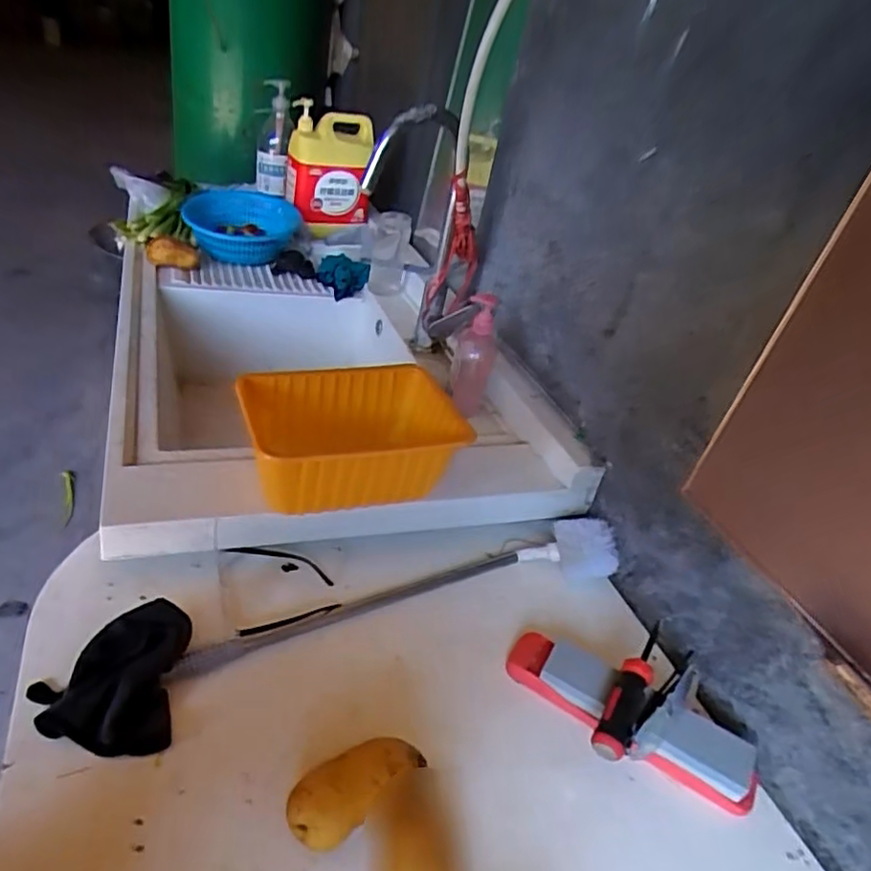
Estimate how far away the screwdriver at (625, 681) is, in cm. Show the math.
Edge pixels: (658, 619), (605, 758)
Physical size across the view ≈ 14.9 cm
Apparent size = √((658 - 605)² + (758 - 619)²) = 149 px
Focal length ≈ 630 px
Depth = focal length × physical size / apparent size = 630 × 14.9 / 149 = 63.0 cm
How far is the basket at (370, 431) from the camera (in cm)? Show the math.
Edge pixels: (252, 447), (475, 432)
Physical size across the view ≈ 27.1 cm
Apparent size = √((475 - 252)² + (447 - 432)²) = 224 px
Depth = focal length × physical size / apparent size = 630 × 27.1 / 224 = 76.2 cm
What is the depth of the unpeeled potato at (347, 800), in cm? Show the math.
Edge pixels: (295, 837), (402, 739)
Physical size across the view ≈ 12.5 cm
Apparent size = √((402 - 295)² + (837 - 739)²) = 145 px
Depth = focal length × physical size / apparent size = 630 × 12.5 / 145 = 54.3 cm
